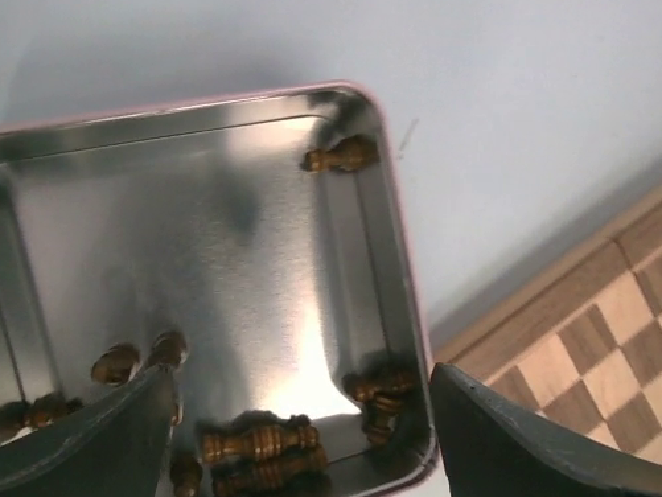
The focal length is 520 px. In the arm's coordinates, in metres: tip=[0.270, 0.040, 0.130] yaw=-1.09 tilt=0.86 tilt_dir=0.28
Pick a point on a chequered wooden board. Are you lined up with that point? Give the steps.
Chequered wooden board: pixel (626, 372)
Spot straight below the gripper: (252, 329)
Error right in the image ≈ 0.210 m
Error up in the image ≈ -0.028 m
Image right, in the arm's axes = (cos(yaw), sin(yaw)) = (cos(-1.09), sin(-1.09)) = (0.462, -0.887)
Image up, in the arm's axes = (-sin(yaw), cos(yaw)) = (0.887, 0.462)
Move = error right * image right + error up * image up = 0.210 * (0.462, -0.887) + (-0.028) * (0.887, 0.462) = (0.072, -0.199) m
Goal = tip + move = (0.270, 0.040) + (0.072, -0.199) = (0.342, -0.159) m
Distance to move = sqrt(0.072^2 + (-0.199)^2) = 0.212 m
Lined up (within 0.02 m)? 0.212 >= 0.02, so no
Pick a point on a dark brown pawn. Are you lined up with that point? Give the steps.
Dark brown pawn: pixel (271, 475)
Spot straight below the gripper: (252, 329)
Error right in the image ≈ 0.006 m
Error up in the image ≈ -0.070 m
Image right, in the arm's axes = (cos(yaw), sin(yaw)) = (cos(-1.09), sin(-1.09)) = (0.462, -0.887)
Image up, in the arm's axes = (-sin(yaw), cos(yaw)) = (0.887, 0.462)
Move = error right * image right + error up * image up = 0.006 * (0.462, -0.887) + (-0.070) * (0.887, 0.462) = (-0.059, -0.038) m
Goal = tip + move = (0.270, 0.040) + (-0.059, -0.038) = (0.211, 0.002) m
Distance to move = sqrt((-0.059)^2 + (-0.038)^2) = 0.070 m
Lined up (within 0.02 m)? 0.070 >= 0.02, so no
